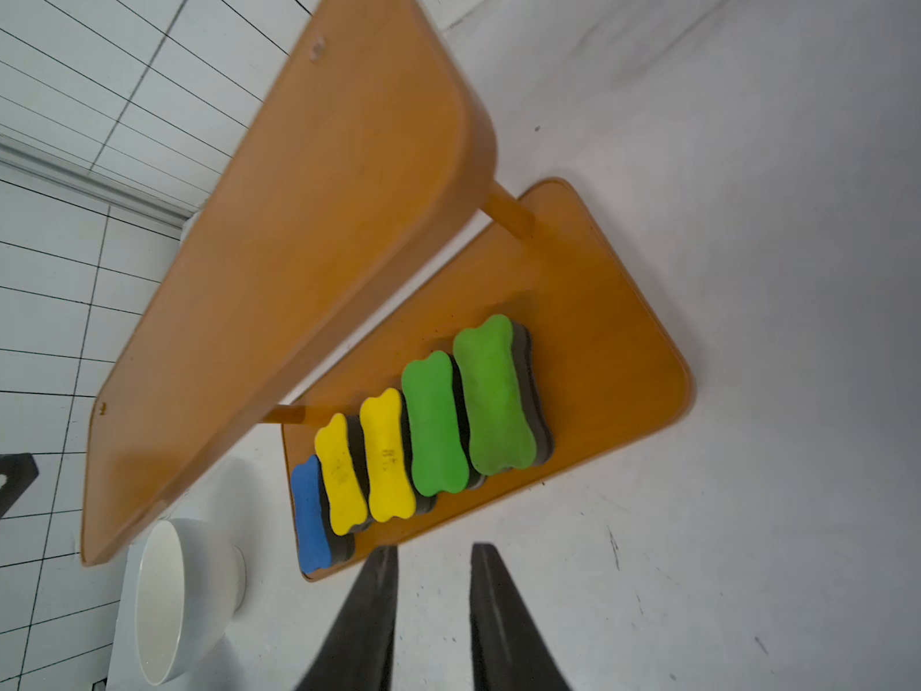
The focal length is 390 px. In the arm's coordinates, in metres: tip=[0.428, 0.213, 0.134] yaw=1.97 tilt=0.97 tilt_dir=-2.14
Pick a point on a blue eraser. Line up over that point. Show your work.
Blue eraser: at (326, 548)
Spot straight below the gripper: (593, 520)
Error right in the image ~ -0.169 m
Error up in the image ~ -0.027 m
Image right, in the arm's axes = (cos(yaw), sin(yaw)) = (cos(1.97), sin(1.97)) = (-0.389, 0.921)
Image up, in the arm's axes = (-sin(yaw), cos(yaw)) = (-0.921, -0.389)
Move = error right * image right + error up * image up = -0.169 * (-0.389, 0.921) + (-0.027) * (-0.921, -0.389) = (0.091, -0.145) m
Target = tip + move = (0.428, 0.213) + (0.091, -0.145) = (0.519, 0.068) m
Length of the move = sqrt(0.091**2 + (-0.145)**2) = 0.171 m
Lined up before the move (within 0.02 m)? 0.171 >= 0.02, so no
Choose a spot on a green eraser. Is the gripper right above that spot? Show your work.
Green eraser: at (510, 435)
Spot straight below the gripper: (593, 520)
Error right in the image ~ -0.024 m
Error up in the image ~ 0.035 m
Image right, in the arm's axes = (cos(yaw), sin(yaw)) = (cos(1.97), sin(1.97)) = (-0.389, 0.921)
Image up, in the arm's axes = (-sin(yaw), cos(yaw)) = (-0.921, -0.389)
Move = error right * image right + error up * image up = -0.024 * (-0.389, 0.921) + 0.035 * (-0.921, -0.389) = (-0.023, -0.036) m
Target = tip + move = (0.428, 0.213) + (-0.023, -0.036) = (0.405, 0.177) m
Length of the move = sqrt((-0.023)**2 + (-0.036)**2) = 0.043 m
Lined up (within 0.02 m)? 0.043 >= 0.02, so no
